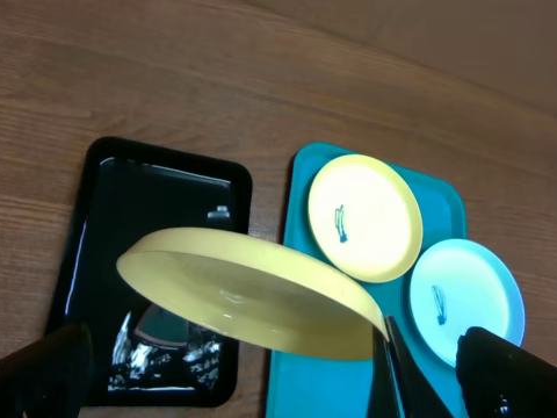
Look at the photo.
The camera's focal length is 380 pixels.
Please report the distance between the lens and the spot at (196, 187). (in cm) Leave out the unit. 47.1
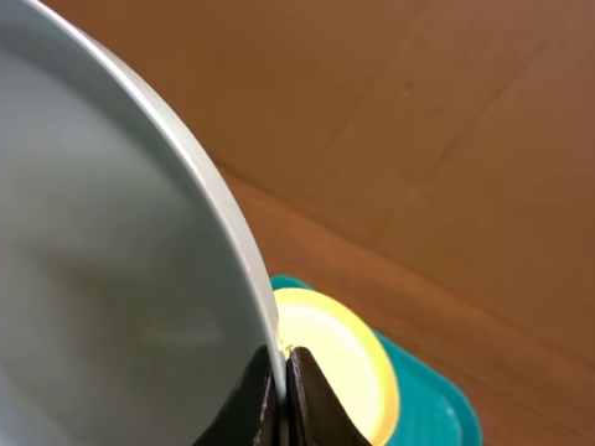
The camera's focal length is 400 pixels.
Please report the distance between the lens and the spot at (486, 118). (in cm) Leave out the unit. 53.3
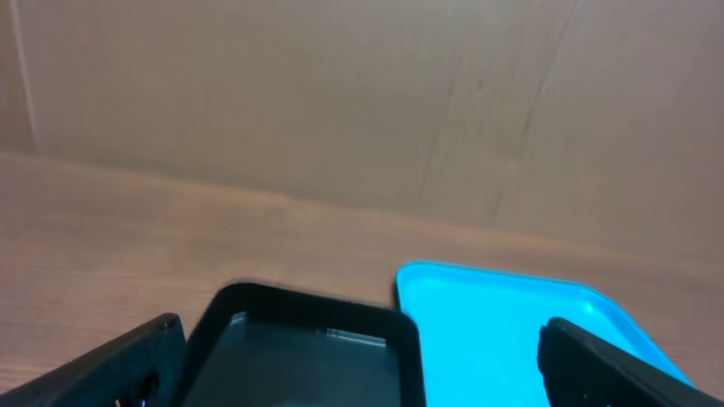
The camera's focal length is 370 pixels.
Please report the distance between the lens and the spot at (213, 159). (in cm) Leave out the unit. 62.0
